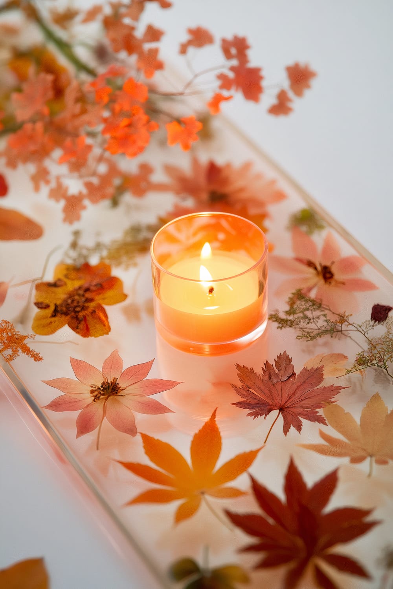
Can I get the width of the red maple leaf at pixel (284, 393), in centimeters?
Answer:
roughly 5.3 centimeters
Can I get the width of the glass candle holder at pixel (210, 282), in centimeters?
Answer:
roughly 6.4 centimeters
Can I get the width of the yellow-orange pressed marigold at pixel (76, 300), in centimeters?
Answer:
roughly 4.8 centimeters
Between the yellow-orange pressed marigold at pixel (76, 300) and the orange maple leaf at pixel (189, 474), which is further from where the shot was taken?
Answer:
the yellow-orange pressed marigold
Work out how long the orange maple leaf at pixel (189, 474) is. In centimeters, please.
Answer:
roughly 6.7 centimeters
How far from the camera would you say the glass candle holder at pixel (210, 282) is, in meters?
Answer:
roughly 0.462 meters
